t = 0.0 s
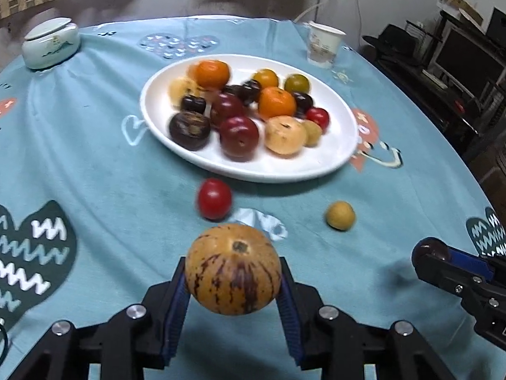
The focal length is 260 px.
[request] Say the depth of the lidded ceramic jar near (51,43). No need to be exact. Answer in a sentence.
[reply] The lidded ceramic jar near (51,43) sits 347 mm from the camera.
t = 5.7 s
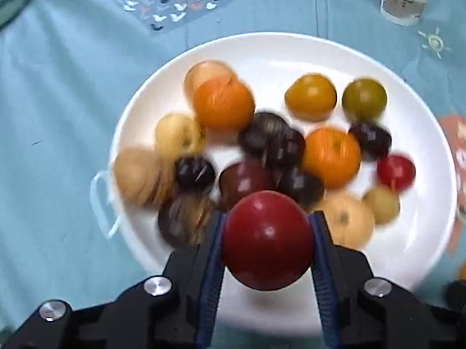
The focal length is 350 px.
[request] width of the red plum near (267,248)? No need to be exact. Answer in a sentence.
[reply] The real width of the red plum near (267,248) is roughly 29 mm.
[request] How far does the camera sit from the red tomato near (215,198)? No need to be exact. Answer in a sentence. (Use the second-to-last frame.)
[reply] Seen from the camera, the red tomato near (215,198) lies at a depth of 203 mm.
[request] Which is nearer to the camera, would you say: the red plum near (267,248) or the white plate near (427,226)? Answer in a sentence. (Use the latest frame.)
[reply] For the red plum near (267,248) versus the white plate near (427,226), closer to the camera is the red plum.
